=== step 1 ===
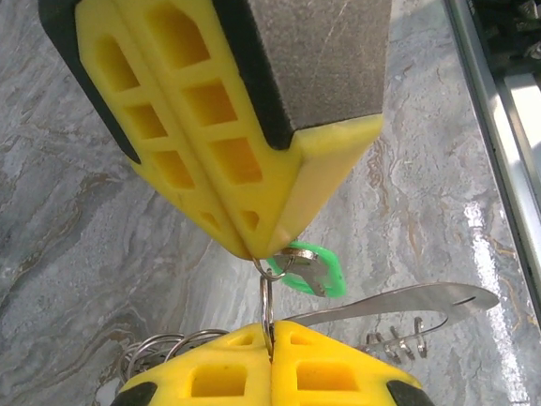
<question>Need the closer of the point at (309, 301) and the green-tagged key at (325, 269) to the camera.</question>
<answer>the green-tagged key at (325, 269)</answer>
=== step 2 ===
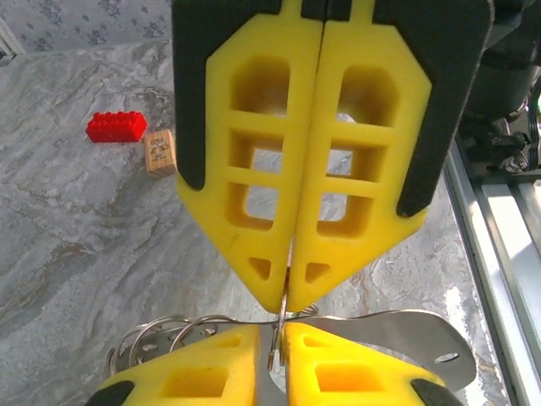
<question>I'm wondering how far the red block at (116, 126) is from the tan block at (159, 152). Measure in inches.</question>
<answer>approx. 3.0 in</answer>
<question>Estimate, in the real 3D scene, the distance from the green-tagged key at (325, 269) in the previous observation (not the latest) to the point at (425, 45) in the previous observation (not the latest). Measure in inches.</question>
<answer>approx. 12.8 in</answer>
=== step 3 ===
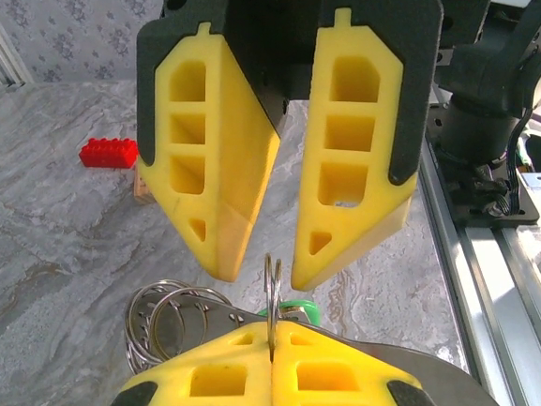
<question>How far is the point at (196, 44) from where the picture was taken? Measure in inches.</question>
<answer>approx. 3.7 in</answer>
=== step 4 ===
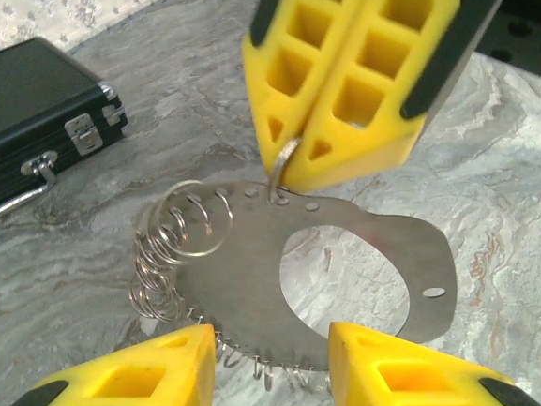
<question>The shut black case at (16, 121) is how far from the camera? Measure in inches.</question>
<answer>approx. 13.4 in</answer>
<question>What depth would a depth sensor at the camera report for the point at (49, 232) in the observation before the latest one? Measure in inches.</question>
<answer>approx. 14.7 in</answer>
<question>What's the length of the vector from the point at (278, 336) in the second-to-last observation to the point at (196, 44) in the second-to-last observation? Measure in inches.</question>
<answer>approx. 2.9 in</answer>
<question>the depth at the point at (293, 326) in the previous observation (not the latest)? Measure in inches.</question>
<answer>approx. 3.4 in</answer>
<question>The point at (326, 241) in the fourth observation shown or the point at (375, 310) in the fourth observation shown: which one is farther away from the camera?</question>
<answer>the point at (326, 241) in the fourth observation shown</answer>
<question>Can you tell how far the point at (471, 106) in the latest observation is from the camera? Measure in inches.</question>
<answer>approx. 17.2 in</answer>
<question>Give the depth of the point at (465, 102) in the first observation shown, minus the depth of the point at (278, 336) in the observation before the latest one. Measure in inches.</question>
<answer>9.0 in</answer>
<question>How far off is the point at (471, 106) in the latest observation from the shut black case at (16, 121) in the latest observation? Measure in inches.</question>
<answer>approx. 19.3 in</answer>
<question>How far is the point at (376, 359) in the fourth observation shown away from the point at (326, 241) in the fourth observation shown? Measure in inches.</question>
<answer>approx. 9.9 in</answer>
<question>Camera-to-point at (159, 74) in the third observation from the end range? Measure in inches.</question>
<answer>approx. 20.6 in</answer>
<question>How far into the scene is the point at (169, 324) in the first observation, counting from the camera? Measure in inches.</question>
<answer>approx. 11.0 in</answer>
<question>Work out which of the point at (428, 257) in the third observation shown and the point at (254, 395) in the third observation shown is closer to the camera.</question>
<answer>the point at (254, 395) in the third observation shown</answer>
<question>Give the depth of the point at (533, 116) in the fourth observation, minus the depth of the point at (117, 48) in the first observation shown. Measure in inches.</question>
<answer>13.7 in</answer>
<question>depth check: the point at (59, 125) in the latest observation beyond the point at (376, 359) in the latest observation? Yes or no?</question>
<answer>yes</answer>
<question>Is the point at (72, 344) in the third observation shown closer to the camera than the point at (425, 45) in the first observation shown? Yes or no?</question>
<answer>yes</answer>
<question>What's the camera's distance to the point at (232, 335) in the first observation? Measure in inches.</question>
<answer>approx. 3.2 in</answer>
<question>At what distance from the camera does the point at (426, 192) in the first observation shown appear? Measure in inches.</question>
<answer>approx. 11.1 in</answer>
